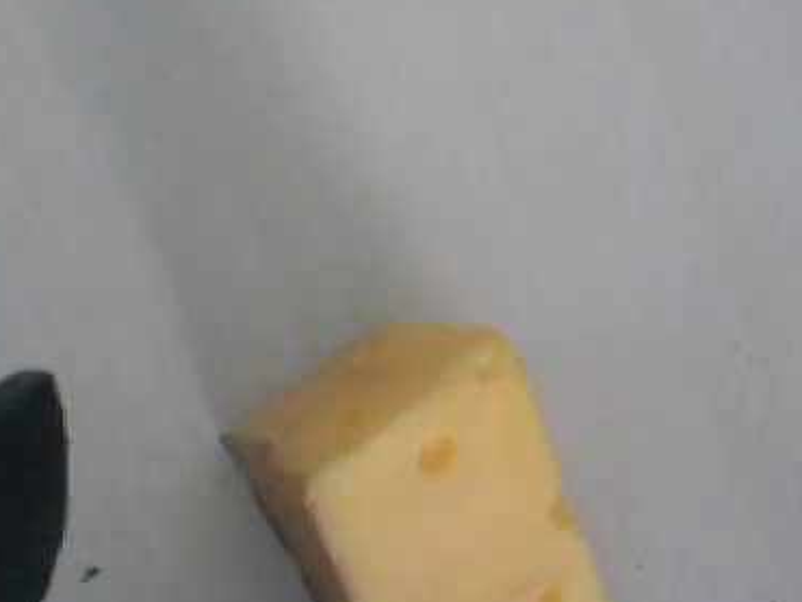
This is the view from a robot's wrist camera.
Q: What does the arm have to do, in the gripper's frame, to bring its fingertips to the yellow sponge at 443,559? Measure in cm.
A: left by 0.5, down by 1.7 and forward by 0.4
